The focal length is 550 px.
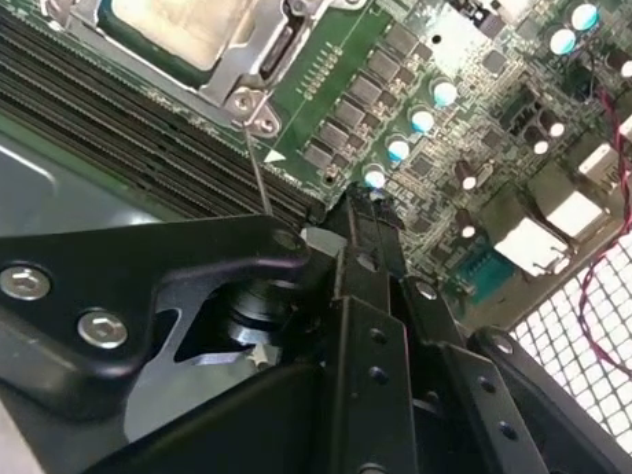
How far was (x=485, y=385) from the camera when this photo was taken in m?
0.092

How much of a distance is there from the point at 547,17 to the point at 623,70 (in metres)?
0.031

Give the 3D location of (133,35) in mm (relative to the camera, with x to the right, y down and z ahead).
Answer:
(-63, -70, 190)

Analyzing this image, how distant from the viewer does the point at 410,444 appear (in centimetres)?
7.0

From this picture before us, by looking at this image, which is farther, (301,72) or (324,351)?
(301,72)

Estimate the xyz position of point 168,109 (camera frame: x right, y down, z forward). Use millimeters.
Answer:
(-55, -48, 207)

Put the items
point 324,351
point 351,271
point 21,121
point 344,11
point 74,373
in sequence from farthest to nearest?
point 21,121
point 344,11
point 351,271
point 324,351
point 74,373

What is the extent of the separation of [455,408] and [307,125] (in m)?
0.142

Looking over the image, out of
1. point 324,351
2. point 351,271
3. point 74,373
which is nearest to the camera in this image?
point 74,373

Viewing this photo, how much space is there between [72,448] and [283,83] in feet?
0.518

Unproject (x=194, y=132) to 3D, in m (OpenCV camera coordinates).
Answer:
(-0.047, -0.040, 0.211)

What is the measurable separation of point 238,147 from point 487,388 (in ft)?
0.490

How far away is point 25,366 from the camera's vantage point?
0.066 m

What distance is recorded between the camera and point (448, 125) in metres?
0.204

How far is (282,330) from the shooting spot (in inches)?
4.36

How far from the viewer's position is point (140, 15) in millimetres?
183

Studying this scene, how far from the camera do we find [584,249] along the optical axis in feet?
0.634

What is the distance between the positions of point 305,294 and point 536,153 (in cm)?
13.6

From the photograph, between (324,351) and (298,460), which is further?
(324,351)

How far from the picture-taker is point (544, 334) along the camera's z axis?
19.1 cm

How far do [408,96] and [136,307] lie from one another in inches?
5.86

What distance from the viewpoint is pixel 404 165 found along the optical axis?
21.4 centimetres

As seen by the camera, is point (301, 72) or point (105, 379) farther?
point (301, 72)
